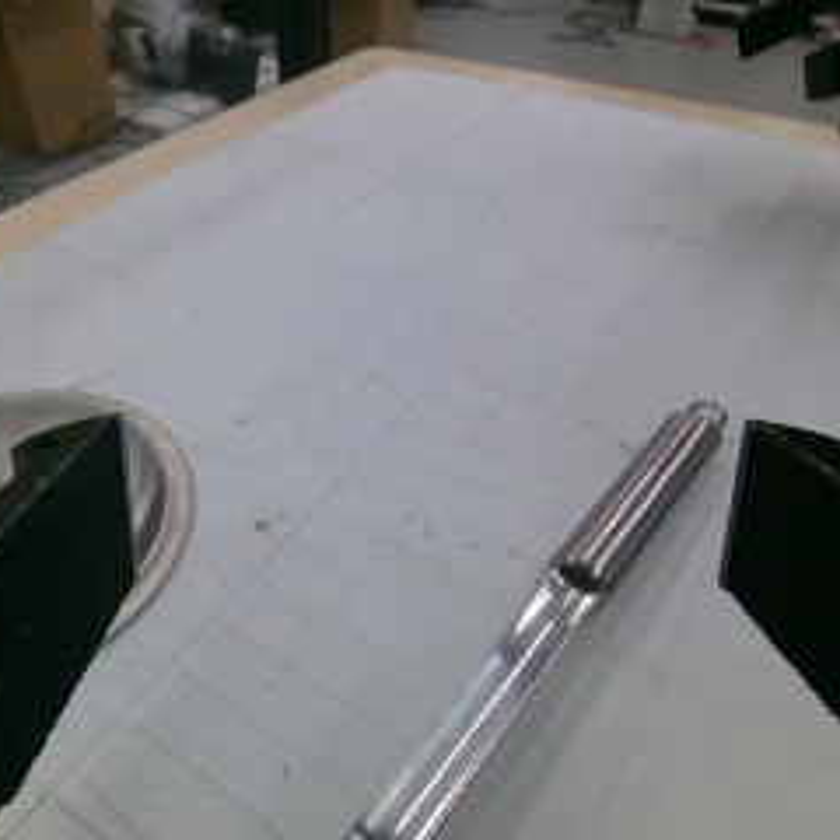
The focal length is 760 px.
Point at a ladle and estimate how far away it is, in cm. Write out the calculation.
Position in the image: (558, 593)
Edges: (518, 610), (566, 645)
Apparent span = √((566 − 518)² + (645 − 610)²) = 59 px
Actual span ≈ 1.8 cm
Depth = focal length × actual span ÷ apparent span = 760 × 1.8 ÷ 59 = 23.2 cm
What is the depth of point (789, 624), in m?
0.087
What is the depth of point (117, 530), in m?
0.094
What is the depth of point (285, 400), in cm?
32.5
